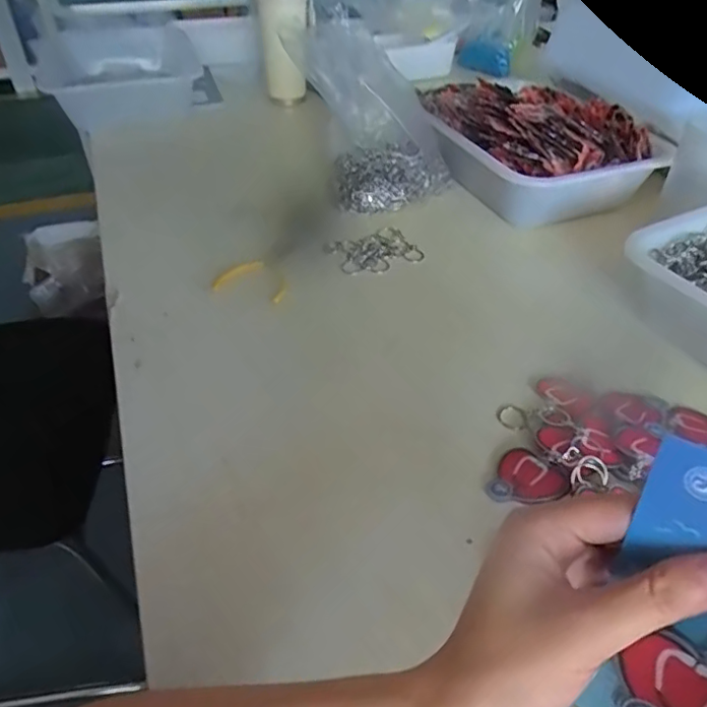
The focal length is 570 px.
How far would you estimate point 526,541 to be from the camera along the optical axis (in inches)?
8.52

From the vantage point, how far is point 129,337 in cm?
54.6

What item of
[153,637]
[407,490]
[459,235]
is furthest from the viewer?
[459,235]

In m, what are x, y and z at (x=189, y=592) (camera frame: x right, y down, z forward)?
(-0.107, 0.155, 0.370)

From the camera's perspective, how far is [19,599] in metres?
1.179

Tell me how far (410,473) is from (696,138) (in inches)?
20.74

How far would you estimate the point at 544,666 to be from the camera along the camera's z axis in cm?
19.2

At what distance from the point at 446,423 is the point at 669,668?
10.72 inches

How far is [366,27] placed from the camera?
1.056 m

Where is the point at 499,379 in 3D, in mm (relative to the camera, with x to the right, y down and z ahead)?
(133, 24, 521)

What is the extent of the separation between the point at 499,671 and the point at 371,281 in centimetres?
46.7

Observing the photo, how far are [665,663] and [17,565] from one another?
50.89 inches

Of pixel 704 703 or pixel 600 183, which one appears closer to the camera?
pixel 704 703

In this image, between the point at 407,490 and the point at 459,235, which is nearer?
the point at 407,490

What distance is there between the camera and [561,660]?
0.191 meters

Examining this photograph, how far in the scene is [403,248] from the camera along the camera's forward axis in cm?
66.8

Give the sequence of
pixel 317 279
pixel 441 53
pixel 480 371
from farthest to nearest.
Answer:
1. pixel 441 53
2. pixel 317 279
3. pixel 480 371

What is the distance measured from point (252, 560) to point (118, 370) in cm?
21.3

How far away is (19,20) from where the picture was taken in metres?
2.025

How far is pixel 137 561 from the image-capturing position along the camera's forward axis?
1.226ft

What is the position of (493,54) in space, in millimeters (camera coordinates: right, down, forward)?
(279, -597, 1136)

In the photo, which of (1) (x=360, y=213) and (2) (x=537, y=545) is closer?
(2) (x=537, y=545)

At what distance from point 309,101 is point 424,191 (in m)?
0.413
